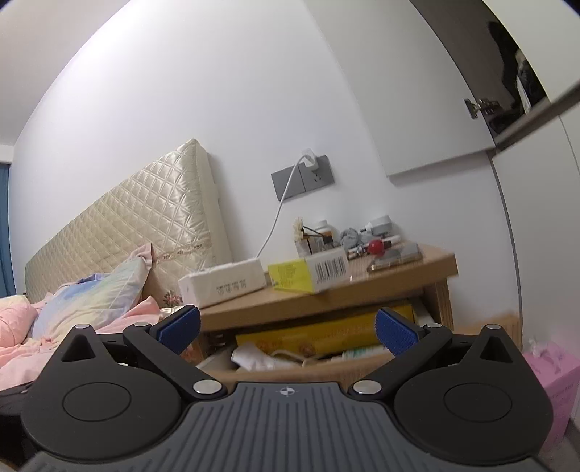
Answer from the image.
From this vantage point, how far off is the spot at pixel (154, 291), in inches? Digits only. 29.6
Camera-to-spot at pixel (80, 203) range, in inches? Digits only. 43.0
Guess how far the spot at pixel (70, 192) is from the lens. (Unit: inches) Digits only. 44.3
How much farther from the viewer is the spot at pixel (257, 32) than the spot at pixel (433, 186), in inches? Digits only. 4.7
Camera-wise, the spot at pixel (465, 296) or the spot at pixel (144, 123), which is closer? spot at pixel (465, 296)
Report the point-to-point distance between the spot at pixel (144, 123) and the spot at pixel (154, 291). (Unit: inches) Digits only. 27.2
